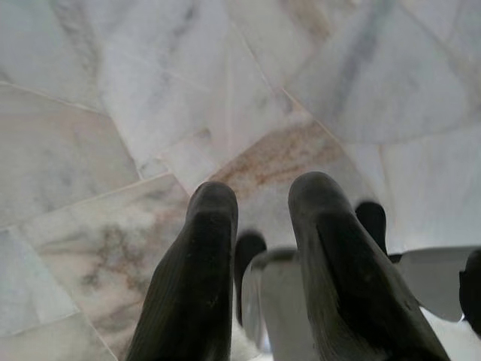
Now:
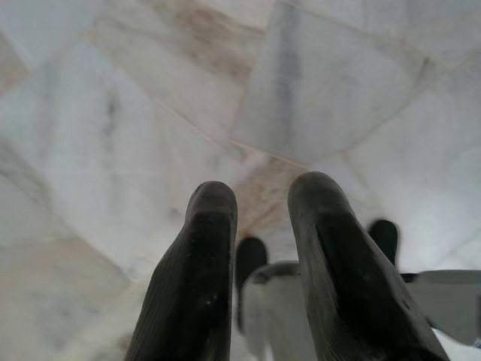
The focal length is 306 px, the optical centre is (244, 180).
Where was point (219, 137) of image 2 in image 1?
[275, 82]
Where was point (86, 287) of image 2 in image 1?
[96, 165]
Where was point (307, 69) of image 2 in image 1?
[379, 57]
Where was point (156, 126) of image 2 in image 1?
[223, 48]
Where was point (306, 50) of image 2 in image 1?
[385, 39]
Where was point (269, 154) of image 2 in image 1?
[313, 117]
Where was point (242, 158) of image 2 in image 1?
[287, 110]
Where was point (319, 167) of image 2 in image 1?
[353, 149]
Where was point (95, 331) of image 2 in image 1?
[86, 209]
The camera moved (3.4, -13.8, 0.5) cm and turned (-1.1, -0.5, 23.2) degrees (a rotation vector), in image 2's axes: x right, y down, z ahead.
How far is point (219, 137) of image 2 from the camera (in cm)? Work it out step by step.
Match in image 1: (275, 82)
Lens distortion: small
With the camera's turn undone = (275, 82) rotated by (1.1, 0.5, -23.2) degrees = (235, 71)
Shift in y = 71 - 137 = -66 px
Pixels from centre = 71 - 180 = -109 px
Depth = (focal length * move down - pixels from centre * move ahead) / shift = (306 * (-13.8) - (-109) * 0.5) / (-66) = (-4222.8 - (-54.5)) / (-66) = -4168.3 / (-66) = 63.2 cm
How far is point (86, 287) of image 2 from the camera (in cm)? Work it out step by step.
Match in image 1: (96, 165)
Lens distortion: small
With the camera's turn undone = (96, 165) rotated by (1.1, 0.5, -23.2) degrees = (104, 218)
Shift in y = 218 - 287 = -69 px
Pixels from centre = 218 - 180 = 38 px
Depth = (focal length * move down - pixels from centre * move ahead) / shift = (306 * (-13.8) - 38 * 0.5) / (-69) = (-4222.8 - 19) / (-69) = -4241.8 / (-69) = 61.5 cm
